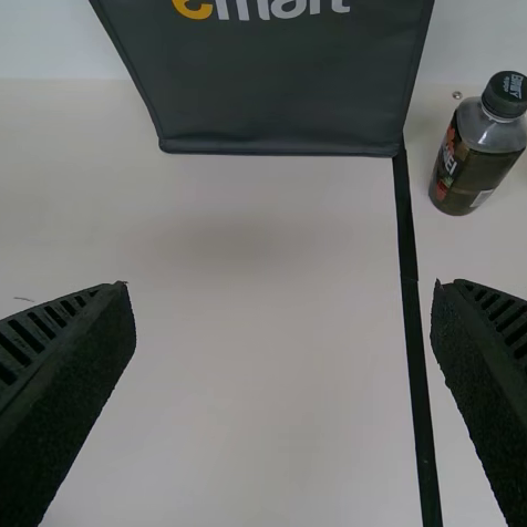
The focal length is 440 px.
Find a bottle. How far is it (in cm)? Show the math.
Pixel: (484, 143)
Opposite edges: (447, 128), (518, 157)
Span in pixels = sqrt((518 - 447)^2 + (157 - 128)^2) = 77 px
Real span ≈ 7.2 cm
Depth = focal length * real span / span in pixels = 440 * 7.2 / 77 = 41.1 cm
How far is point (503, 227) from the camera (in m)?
0.506
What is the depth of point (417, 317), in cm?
45.8
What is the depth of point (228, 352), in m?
0.439
